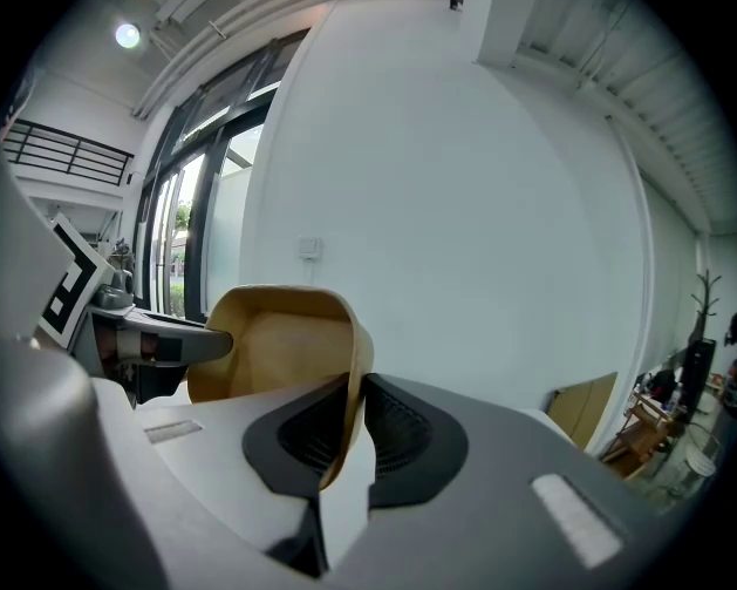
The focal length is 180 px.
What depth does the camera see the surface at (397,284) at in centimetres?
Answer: The range from the camera to the surface at (397,284) is 58.4 cm.
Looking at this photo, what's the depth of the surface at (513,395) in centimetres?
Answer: The depth at the surface at (513,395) is 52.0 cm.
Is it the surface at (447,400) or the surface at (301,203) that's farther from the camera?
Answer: Of the surface at (447,400) and the surface at (301,203), the more remote from the camera is the surface at (301,203).
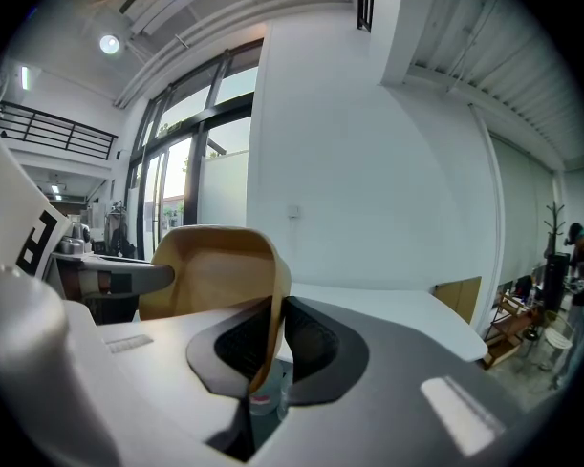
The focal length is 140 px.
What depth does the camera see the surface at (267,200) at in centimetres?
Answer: The range from the camera to the surface at (267,200) is 103.0 cm.
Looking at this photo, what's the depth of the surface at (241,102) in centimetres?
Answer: The depth at the surface at (241,102) is 127.7 cm.
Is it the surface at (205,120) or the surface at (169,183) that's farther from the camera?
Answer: Of the surface at (205,120) and the surface at (169,183), the more remote from the camera is the surface at (169,183).
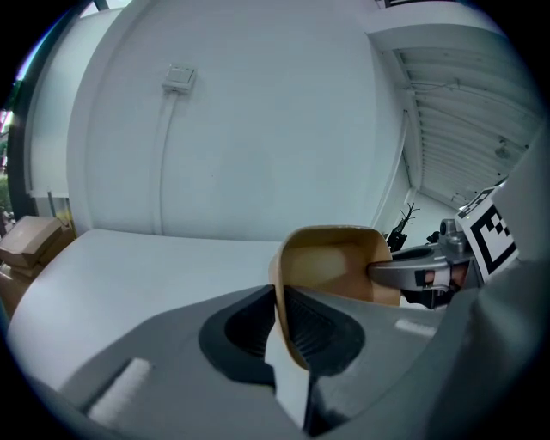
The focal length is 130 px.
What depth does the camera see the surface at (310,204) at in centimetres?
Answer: The range from the camera to the surface at (310,204) is 64.4 cm.
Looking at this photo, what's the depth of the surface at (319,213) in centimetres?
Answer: The depth at the surface at (319,213) is 71.2 cm.
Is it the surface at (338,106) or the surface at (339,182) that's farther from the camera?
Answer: Of the surface at (338,106) and the surface at (339,182), the more remote from the camera is the surface at (339,182).
